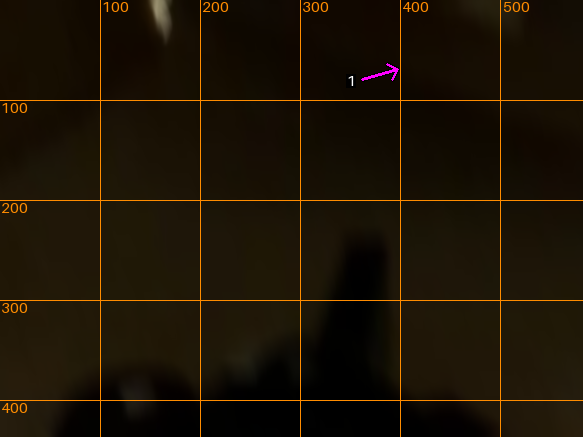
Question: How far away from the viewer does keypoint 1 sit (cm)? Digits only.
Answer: 31.7

